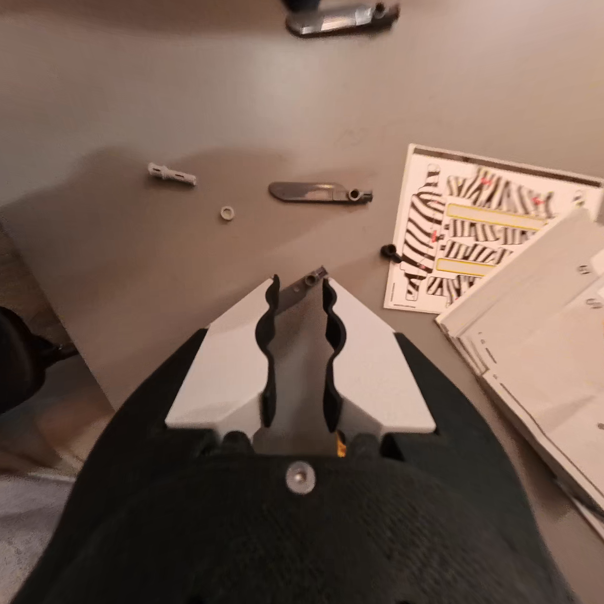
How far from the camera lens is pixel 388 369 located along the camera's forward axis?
7.8 centimetres

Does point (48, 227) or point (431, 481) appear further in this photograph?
point (48, 227)

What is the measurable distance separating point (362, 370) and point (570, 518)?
0.305 meters

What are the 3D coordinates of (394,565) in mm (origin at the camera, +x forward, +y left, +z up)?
(40, -15, -41)

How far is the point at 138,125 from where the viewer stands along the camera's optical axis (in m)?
0.143

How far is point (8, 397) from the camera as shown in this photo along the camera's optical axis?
0.163 m

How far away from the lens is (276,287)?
0.123m

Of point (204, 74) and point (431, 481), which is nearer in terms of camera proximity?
point (431, 481)

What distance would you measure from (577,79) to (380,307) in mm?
193

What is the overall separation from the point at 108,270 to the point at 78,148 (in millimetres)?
68

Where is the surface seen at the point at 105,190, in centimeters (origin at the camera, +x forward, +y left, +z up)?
(14.6, 11.3, 6.4)

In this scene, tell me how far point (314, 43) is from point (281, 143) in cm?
5.7

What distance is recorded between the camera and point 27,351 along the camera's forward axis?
16.5cm

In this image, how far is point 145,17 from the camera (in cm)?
13.5

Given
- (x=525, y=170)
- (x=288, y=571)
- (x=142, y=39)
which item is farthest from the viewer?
(x=525, y=170)

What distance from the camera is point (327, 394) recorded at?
0.273ft

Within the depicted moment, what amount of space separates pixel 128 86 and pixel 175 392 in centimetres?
17.0

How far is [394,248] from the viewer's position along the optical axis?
0.533 feet

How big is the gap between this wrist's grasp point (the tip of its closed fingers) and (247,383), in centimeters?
8.9

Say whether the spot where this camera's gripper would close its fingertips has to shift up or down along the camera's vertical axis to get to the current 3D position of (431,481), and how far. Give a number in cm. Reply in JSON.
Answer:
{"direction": "down", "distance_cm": 4.9}

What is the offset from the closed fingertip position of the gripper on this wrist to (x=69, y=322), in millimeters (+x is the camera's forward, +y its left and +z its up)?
(2, 141, -27)

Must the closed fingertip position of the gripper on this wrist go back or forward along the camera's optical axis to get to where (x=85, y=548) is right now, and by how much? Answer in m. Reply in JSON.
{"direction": "back", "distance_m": 0.110}

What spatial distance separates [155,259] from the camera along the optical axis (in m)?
0.154

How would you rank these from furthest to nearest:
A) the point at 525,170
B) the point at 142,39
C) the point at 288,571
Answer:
the point at 525,170 > the point at 142,39 > the point at 288,571

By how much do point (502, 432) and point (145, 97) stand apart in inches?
13.08

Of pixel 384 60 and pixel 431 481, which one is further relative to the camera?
pixel 384 60

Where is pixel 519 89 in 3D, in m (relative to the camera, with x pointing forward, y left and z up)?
(0.161, -0.139, 0.135)
